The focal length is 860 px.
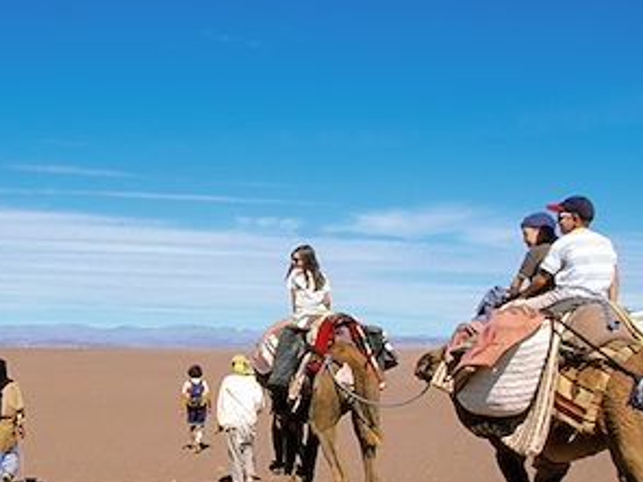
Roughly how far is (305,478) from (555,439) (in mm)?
5111

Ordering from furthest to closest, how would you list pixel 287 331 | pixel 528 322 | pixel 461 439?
pixel 461 439 → pixel 287 331 → pixel 528 322

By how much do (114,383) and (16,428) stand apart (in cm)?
3095

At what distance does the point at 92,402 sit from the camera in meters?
30.2

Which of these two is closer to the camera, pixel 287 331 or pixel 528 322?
pixel 528 322

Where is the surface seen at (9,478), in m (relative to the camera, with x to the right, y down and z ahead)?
(-4.50, 3.44, 11.61)

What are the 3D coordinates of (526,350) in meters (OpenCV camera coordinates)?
(1.46, 0.83, 6.51)

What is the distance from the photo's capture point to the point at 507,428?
6.66 meters

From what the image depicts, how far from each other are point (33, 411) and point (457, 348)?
22.7 meters

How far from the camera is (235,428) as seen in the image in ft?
40.1

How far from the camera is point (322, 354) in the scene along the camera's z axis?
949 centimetres

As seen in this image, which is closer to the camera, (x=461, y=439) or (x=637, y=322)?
(x=637, y=322)

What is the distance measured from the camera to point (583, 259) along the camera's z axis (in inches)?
271

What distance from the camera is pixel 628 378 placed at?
6.07 metres

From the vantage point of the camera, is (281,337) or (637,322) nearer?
(637,322)

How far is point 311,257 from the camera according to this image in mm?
10316

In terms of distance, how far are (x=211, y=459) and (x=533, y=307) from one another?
10.8 metres

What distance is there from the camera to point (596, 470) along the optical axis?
52.3 feet

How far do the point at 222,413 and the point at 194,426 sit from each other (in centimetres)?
548

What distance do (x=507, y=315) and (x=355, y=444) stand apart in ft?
42.5

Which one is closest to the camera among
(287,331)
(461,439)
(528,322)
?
(528,322)

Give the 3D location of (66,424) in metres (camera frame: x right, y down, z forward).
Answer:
(-7.12, 5.13, 22.81)

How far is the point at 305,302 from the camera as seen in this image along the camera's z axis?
1031 cm
